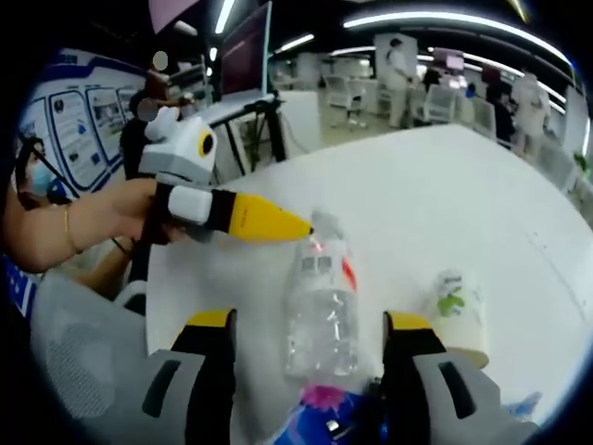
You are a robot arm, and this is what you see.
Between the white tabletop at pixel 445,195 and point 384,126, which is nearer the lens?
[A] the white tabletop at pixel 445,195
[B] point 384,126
[A] the white tabletop at pixel 445,195
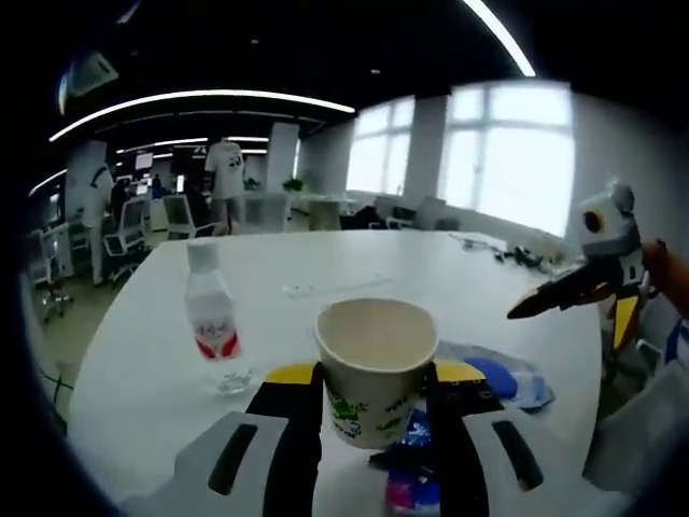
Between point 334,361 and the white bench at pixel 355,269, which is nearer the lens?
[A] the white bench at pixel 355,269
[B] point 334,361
[B] point 334,361
